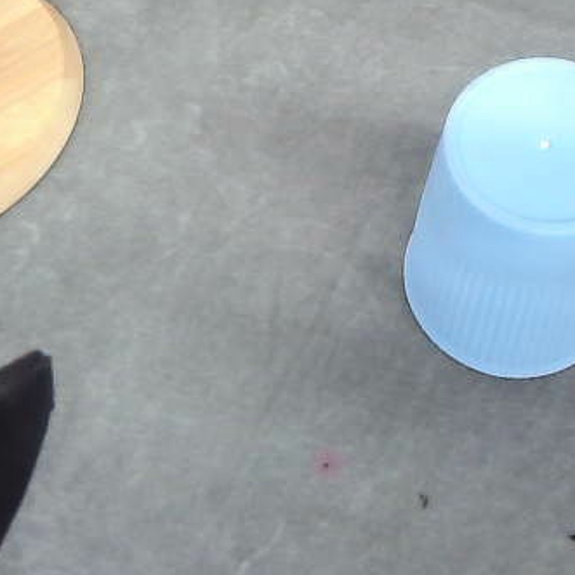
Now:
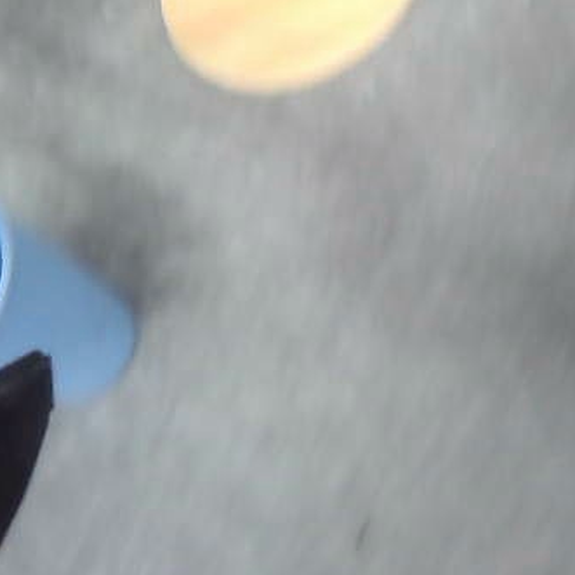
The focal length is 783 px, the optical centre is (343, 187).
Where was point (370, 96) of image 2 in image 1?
[36, 240]
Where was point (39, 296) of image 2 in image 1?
out of view
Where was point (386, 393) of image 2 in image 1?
out of view
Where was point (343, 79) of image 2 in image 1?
[2, 225]
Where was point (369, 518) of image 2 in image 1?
out of view
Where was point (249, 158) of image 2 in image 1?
out of view
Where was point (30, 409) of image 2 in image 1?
on the gripper
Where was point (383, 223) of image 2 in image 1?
[64, 389]
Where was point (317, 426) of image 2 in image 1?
out of view
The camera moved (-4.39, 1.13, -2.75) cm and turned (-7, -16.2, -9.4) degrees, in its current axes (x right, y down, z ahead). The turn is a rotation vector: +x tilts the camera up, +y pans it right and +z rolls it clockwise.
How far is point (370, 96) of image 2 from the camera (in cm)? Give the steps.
Same point in image 1: (36, 240)
Lens distortion: small
Corrected for the turn = (36, 240) rotated by (7, 16.2, 9.4) degrees = (274, 114)
Shift in x = 274 − 370 = -96 px
Pixels from centre = 274 − 343 = -69 px
Depth = (focal length × move right − pixels from centre × move ahead) / shift = (783 × (-4.39) − (-69) × (-2.75)) / (-96) = (-3437.37 − 189.75) / (-96) = -3627.12 / (-96) = 37.8 cm
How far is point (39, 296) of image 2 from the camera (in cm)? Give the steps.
Same point in image 1: out of view, so can't triangulate
Depth by eye ≈ 29.4 cm
